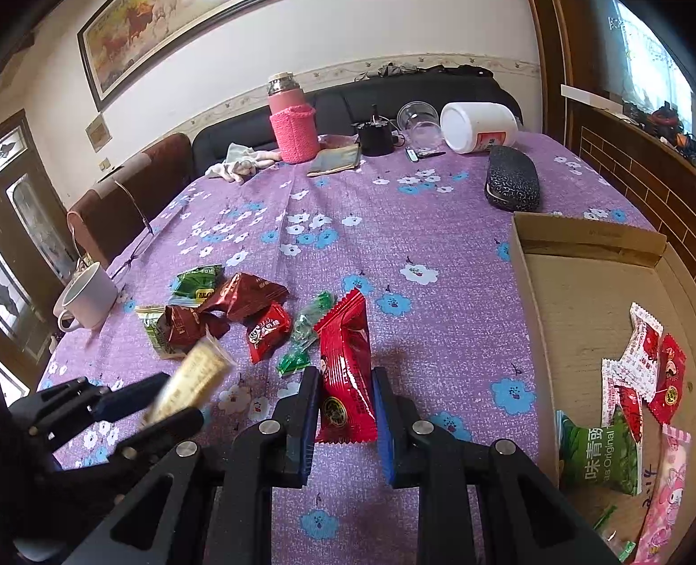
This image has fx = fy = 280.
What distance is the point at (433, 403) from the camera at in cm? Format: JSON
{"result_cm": 13.5}
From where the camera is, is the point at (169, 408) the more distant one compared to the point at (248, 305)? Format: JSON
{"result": false}
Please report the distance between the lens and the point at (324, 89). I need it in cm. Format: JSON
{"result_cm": 122.9}
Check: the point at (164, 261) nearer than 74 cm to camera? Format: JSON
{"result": true}
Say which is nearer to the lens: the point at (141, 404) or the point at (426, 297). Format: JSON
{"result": "point at (141, 404)"}
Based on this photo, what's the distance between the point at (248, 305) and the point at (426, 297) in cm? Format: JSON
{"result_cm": 12.9}
